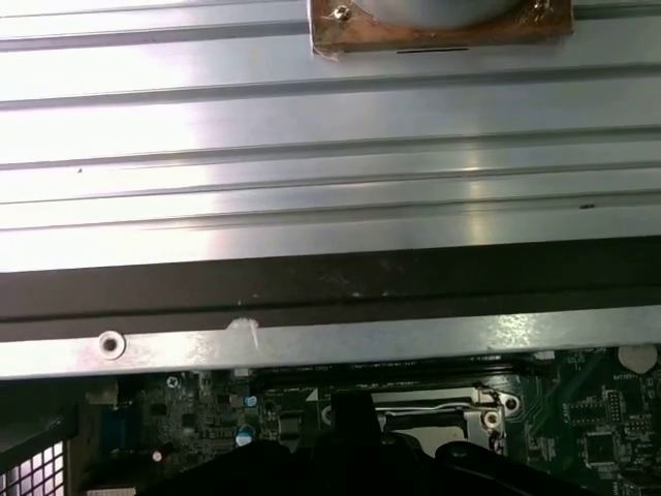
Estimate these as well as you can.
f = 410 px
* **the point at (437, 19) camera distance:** 0.23 m
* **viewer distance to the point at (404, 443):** 0.11 m
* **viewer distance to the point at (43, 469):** 0.16 m
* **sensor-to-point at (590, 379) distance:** 0.21 m
